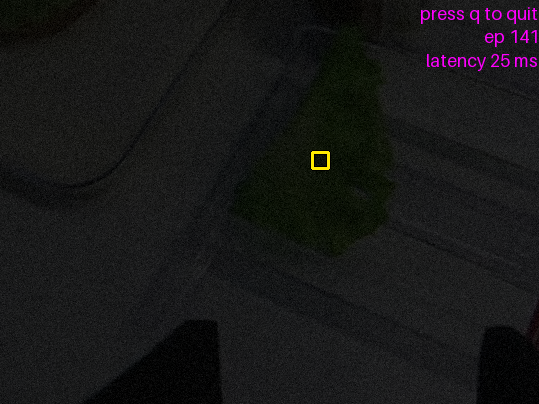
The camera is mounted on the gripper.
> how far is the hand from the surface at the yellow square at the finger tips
0.18 m
